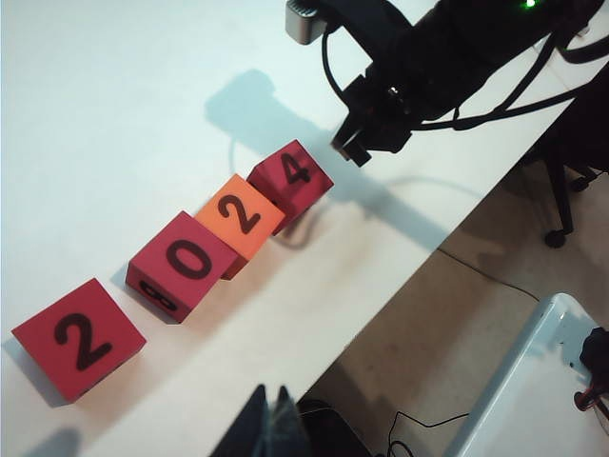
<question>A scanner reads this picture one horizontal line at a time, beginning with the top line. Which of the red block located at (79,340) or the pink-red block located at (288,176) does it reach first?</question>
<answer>the pink-red block</answer>
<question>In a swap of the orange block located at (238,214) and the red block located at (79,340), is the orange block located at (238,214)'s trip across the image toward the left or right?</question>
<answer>left</answer>
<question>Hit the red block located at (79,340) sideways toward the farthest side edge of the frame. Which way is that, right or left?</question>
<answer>right</answer>
